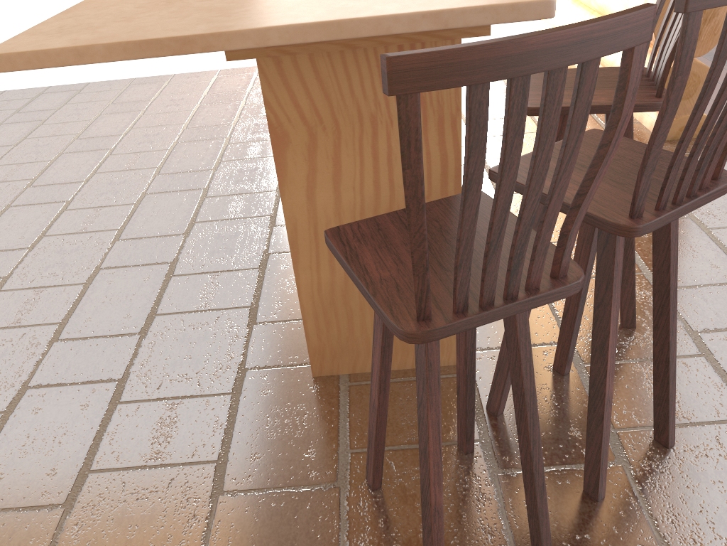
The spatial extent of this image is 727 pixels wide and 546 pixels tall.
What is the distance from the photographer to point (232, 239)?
124 inches

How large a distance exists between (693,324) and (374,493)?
4.43ft

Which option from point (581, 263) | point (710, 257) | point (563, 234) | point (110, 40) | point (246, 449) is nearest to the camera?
point (563, 234)

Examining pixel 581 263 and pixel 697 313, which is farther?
pixel 697 313

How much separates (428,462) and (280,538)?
0.64 m

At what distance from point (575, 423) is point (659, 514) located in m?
0.36

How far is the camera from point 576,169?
59.7 inches

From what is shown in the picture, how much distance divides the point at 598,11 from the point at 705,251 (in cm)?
229

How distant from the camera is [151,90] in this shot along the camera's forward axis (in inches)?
220

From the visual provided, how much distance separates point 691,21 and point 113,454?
6.37 ft

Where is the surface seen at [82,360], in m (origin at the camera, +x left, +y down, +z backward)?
(1.09, 0.34, -2.45)

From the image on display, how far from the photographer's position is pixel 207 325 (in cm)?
256

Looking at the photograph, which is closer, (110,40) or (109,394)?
(110,40)

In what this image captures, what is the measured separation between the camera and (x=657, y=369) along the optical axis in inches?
68.8

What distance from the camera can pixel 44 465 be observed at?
6.61 feet

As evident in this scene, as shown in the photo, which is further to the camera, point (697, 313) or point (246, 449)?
point (697, 313)

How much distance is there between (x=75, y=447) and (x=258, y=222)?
153 cm

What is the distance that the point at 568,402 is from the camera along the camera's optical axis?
2038 millimetres

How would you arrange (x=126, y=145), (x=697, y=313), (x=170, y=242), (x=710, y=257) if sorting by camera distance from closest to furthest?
(x=697, y=313), (x=710, y=257), (x=170, y=242), (x=126, y=145)

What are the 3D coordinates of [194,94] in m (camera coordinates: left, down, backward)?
(1.44, -1.51, -5.35)

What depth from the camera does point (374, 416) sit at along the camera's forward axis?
5.34 ft

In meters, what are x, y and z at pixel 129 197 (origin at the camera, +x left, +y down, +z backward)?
(1.37, -0.44, -3.70)

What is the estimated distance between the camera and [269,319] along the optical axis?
256 cm
